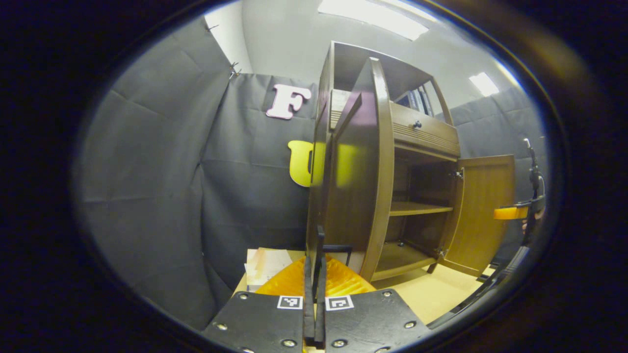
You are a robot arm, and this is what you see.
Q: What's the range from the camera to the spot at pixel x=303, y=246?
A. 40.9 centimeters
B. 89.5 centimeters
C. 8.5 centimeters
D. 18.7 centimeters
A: B.
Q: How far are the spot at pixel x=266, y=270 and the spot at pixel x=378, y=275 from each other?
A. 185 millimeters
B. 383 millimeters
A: B.
